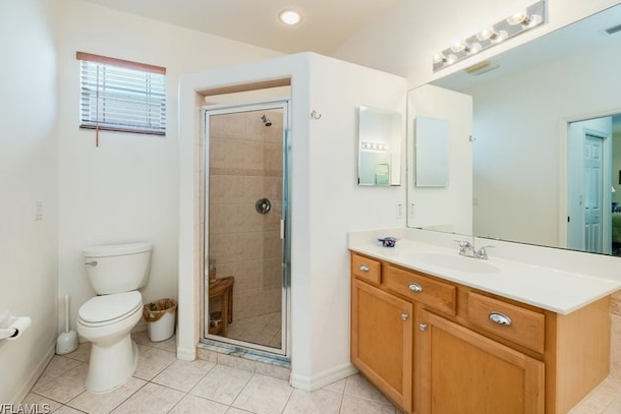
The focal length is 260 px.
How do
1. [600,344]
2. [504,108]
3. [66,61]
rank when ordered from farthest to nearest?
[66,61] → [504,108] → [600,344]

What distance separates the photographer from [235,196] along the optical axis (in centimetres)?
224

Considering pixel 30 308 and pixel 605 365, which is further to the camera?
pixel 30 308

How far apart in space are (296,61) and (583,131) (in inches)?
58.5

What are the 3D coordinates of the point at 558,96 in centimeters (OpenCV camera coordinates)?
(118, -53, 129)

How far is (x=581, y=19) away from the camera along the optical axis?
3.85ft

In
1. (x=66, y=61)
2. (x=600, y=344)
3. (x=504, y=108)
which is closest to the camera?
(x=600, y=344)

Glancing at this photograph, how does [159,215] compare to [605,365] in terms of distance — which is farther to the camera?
[159,215]

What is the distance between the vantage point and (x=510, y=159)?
1.49 m

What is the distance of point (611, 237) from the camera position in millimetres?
1116

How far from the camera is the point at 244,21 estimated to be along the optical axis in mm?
2284

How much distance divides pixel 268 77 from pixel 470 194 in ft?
4.88

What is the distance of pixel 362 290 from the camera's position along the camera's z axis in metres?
1.66

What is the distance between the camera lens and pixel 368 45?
2345 mm

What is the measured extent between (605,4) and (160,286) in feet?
10.6

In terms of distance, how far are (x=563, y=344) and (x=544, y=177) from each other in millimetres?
842

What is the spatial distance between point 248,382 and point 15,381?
1278 mm

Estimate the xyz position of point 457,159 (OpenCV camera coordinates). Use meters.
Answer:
(0.97, -0.32, 1.76)

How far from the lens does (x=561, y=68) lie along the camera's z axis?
4.16 ft

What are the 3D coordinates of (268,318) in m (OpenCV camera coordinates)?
(-0.34, 0.88, 2.09)

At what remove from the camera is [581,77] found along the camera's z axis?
3.95 ft

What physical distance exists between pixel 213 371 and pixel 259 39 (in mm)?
2867

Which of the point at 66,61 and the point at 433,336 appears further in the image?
the point at 66,61
